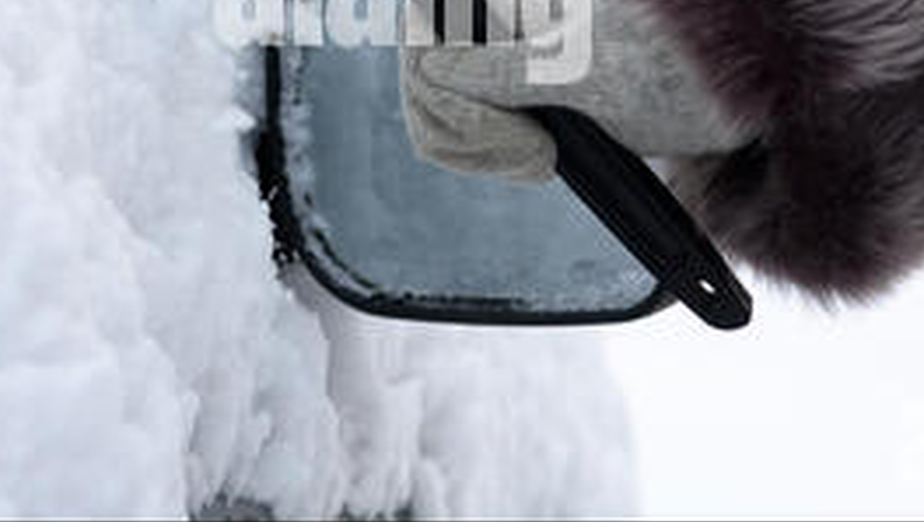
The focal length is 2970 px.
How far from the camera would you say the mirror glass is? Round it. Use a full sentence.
The camera's distance to the mirror glass comes out to 1.3 m.
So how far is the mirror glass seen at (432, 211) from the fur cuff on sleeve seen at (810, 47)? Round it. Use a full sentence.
As the crow flies, the mirror glass seen at (432, 211) to the fur cuff on sleeve seen at (810, 47) is 0.2 m.
